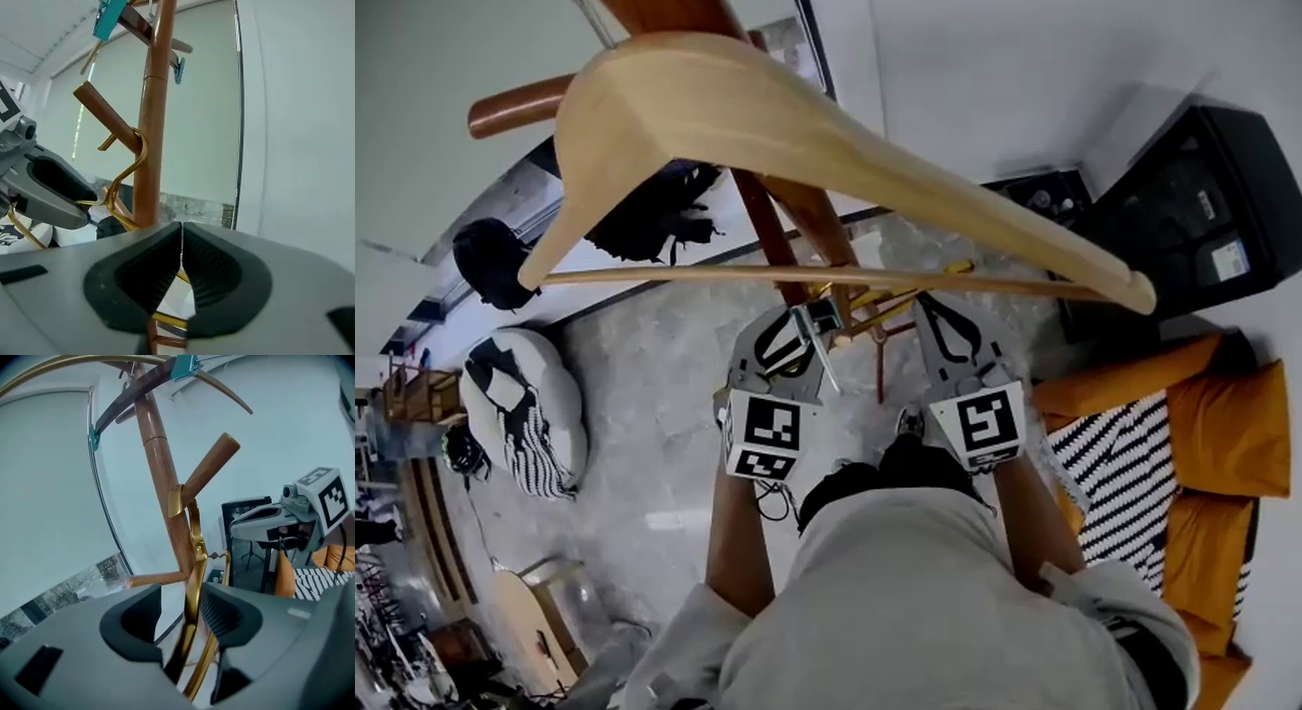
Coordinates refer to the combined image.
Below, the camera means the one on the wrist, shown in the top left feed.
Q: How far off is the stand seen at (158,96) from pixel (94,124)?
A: 157.9 cm
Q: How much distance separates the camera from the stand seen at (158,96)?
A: 16.8 cm
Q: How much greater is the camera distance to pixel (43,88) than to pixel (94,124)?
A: 82.7 cm
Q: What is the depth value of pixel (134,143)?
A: 16.0 cm
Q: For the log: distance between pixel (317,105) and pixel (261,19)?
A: 59.9 cm
